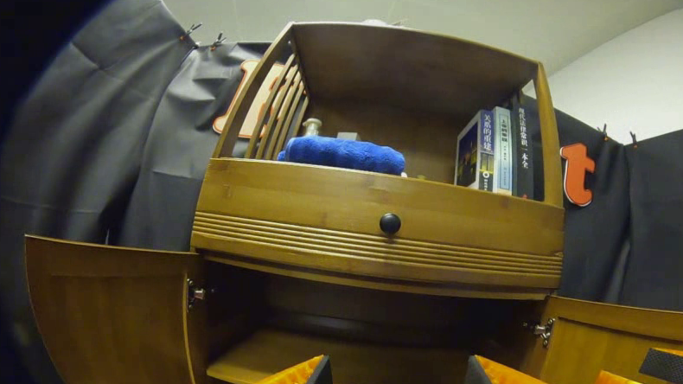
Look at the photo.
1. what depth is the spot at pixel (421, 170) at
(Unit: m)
0.723
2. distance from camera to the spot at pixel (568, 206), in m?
0.686
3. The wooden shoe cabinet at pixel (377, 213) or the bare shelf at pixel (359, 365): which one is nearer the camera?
wooden shoe cabinet
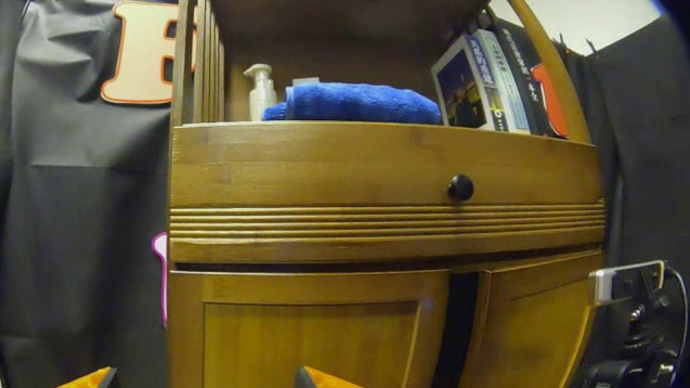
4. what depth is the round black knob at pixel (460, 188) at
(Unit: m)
0.323
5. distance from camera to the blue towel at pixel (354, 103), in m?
0.352
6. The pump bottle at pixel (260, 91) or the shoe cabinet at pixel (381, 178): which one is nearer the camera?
shoe cabinet
